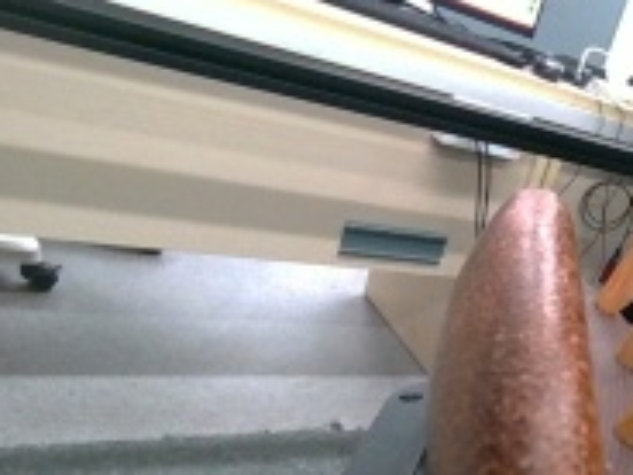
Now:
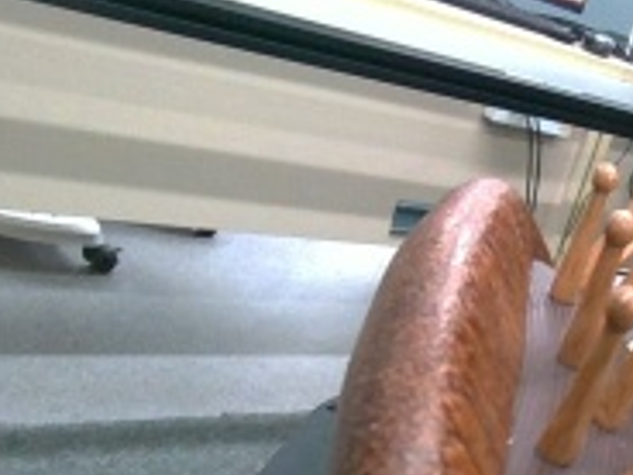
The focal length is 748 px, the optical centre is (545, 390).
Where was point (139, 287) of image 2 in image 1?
[79, 306]
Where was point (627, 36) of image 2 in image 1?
[578, 60]
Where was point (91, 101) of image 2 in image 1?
[25, 118]
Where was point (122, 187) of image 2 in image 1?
[69, 206]
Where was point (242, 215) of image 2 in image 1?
[192, 234]
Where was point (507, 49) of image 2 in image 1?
[456, 73]
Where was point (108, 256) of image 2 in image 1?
[47, 274]
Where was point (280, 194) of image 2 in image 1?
[225, 214]
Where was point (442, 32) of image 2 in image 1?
[389, 55]
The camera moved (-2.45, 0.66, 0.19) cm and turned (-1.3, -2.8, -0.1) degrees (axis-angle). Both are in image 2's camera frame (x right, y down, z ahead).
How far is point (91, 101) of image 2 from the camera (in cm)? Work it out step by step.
In image 1: (25, 118)
Lens distortion: too large to triangulate
Depth: about 102.7 cm
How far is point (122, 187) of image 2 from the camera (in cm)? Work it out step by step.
In image 1: (69, 206)
Lens distortion: small
With the camera's turn undone = (69, 206) rotated by (1.3, 2.8, 0.1) degrees = (117, 193)
Parallax in y = 193 - 187 = 6 px, too small to triangulate
Depth: about 111.7 cm
